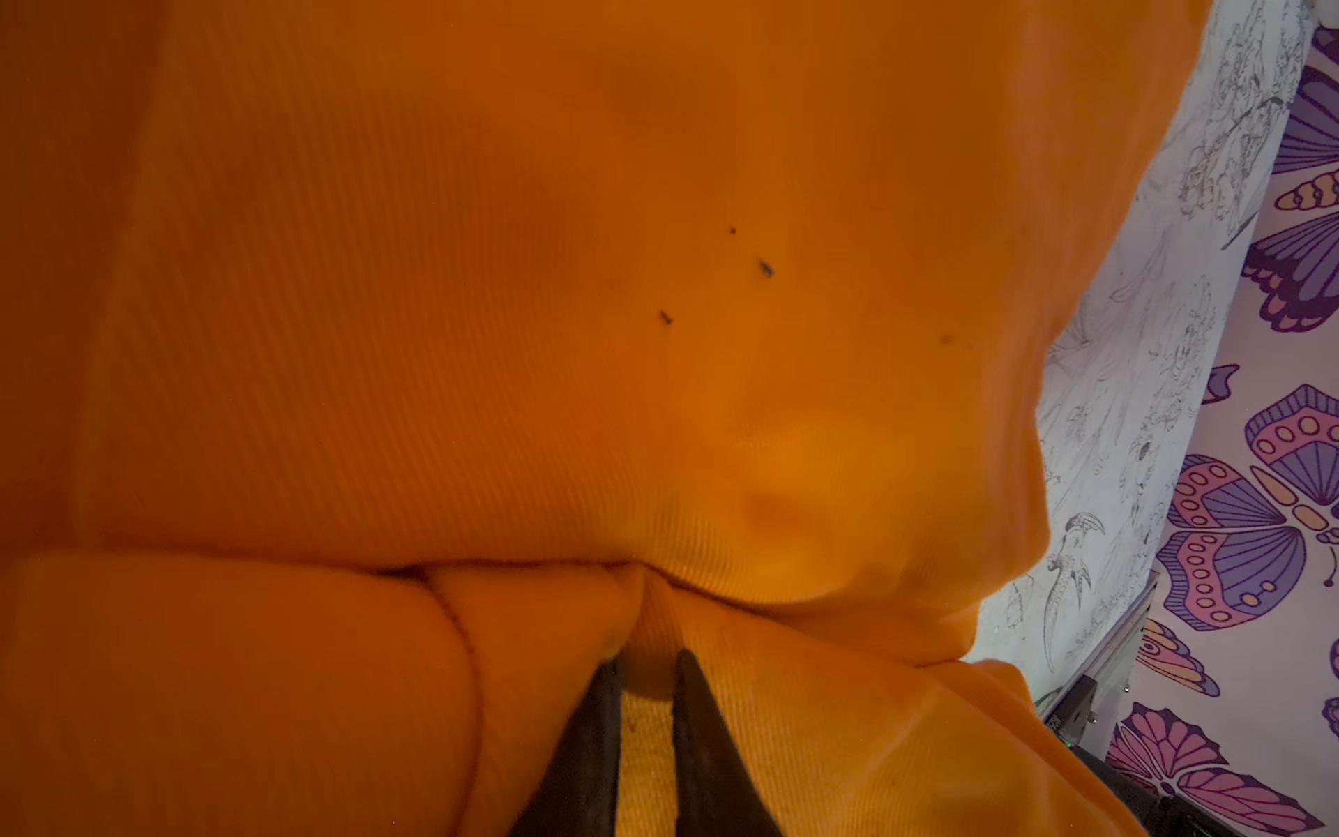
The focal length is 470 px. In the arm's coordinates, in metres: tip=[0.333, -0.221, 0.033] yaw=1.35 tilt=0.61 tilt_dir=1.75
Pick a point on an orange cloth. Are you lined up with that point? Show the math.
Orange cloth: at (583, 306)
Where the gripper would land if it went straight down: (648, 675)
Gap right in the picture ~ -0.008 m
Gap up in the picture ~ 0.069 m
Picture right, in the arm's axes = (cos(yaw), sin(yaw)) = (cos(1.35), sin(1.35)) = (0.219, 0.976)
Picture up, in the arm's axes = (-sin(yaw), cos(yaw)) = (-0.976, 0.219)
Move = gap right * picture right + gap up * picture up = -0.008 * (0.219, 0.976) + 0.069 * (-0.976, 0.219) = (-0.069, 0.007) m
New position = tip + move = (0.333, -0.221) + (-0.069, 0.007) = (0.264, -0.214) m
Distance to move = sqrt((-0.069)**2 + 0.007**2) = 0.069 m
Lined up (within 0.02 m)? 0.069 >= 0.02, so no
